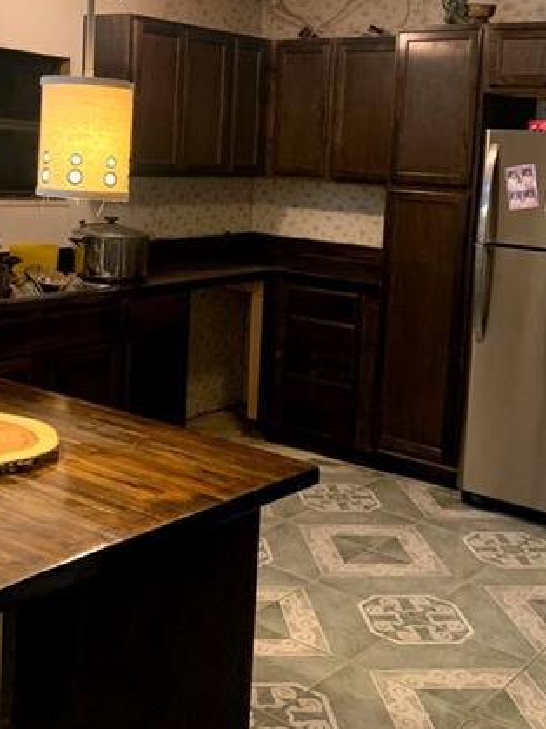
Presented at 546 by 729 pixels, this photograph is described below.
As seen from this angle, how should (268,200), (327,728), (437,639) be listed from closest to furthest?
(327,728), (437,639), (268,200)

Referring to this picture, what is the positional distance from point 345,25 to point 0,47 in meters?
2.06

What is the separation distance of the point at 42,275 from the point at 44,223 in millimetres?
437

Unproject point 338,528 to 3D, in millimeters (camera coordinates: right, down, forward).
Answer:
(271, 680, 4237)

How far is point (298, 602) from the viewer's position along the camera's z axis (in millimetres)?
3536

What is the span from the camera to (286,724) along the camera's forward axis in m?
2.83

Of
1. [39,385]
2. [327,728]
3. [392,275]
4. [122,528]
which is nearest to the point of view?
[122,528]

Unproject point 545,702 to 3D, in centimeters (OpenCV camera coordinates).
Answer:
(80, 98, 305)

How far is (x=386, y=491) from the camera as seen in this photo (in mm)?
4743

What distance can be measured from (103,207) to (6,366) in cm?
136

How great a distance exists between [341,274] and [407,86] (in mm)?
1036

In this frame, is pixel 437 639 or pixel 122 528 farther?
pixel 437 639

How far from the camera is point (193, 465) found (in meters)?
2.00

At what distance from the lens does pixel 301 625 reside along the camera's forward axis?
3378mm

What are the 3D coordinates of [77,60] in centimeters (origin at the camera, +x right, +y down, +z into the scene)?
(-95, -148, 457)

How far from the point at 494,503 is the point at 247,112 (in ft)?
7.95

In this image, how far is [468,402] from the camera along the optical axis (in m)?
4.54

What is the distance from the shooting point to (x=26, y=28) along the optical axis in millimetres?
4328

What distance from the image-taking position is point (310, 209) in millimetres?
5729

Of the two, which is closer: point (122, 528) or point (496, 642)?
point (122, 528)

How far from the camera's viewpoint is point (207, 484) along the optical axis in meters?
1.89

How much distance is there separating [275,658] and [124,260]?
6.54 ft

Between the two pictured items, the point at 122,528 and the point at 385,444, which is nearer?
the point at 122,528
